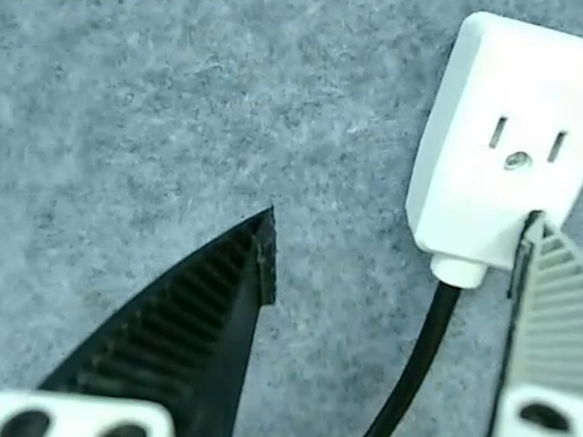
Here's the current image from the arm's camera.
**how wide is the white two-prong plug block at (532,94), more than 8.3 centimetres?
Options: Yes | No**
No

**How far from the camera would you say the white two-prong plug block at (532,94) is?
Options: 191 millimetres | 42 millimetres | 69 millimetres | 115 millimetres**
115 millimetres

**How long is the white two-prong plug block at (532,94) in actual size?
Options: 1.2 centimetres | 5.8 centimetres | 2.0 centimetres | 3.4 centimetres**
5.8 centimetres

